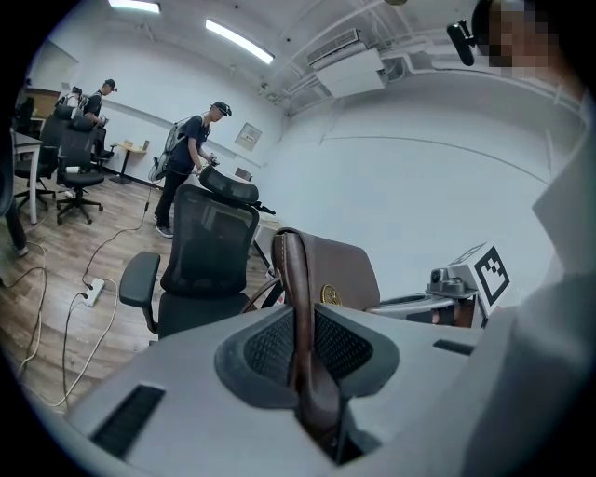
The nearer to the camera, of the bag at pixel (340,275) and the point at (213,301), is the bag at pixel (340,275).
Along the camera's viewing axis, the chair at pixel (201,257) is 25.7 inches out.
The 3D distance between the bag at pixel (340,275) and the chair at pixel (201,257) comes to 30.0 inches.
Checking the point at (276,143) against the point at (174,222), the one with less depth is the point at (174,222).
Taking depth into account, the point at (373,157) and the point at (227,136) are 118.0 inches apart.
